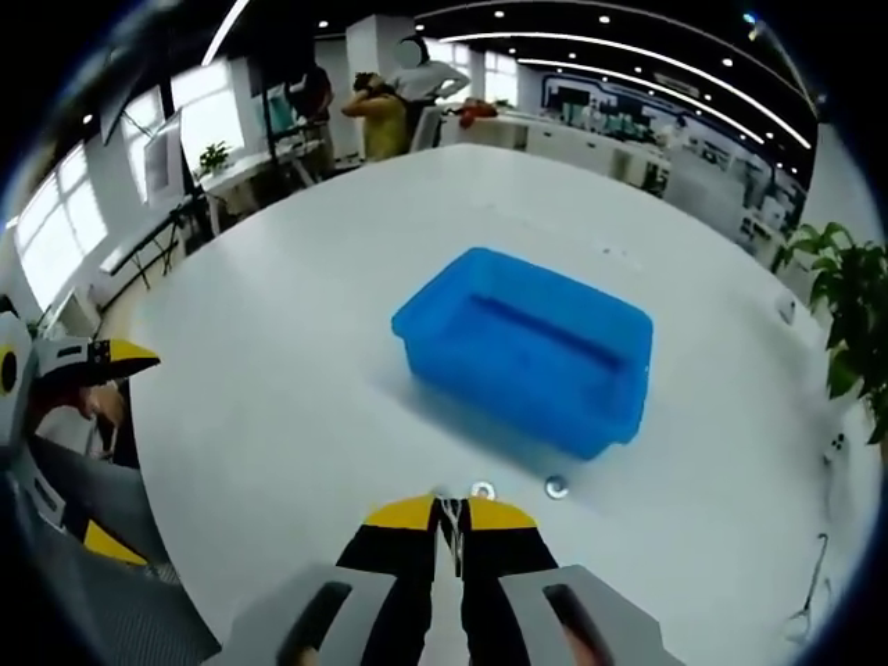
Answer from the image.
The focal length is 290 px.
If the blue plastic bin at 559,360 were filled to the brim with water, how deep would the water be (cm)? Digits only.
5
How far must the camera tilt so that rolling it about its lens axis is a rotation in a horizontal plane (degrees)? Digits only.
44
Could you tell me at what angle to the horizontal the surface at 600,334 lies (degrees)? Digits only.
80
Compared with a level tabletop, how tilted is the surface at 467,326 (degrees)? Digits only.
4
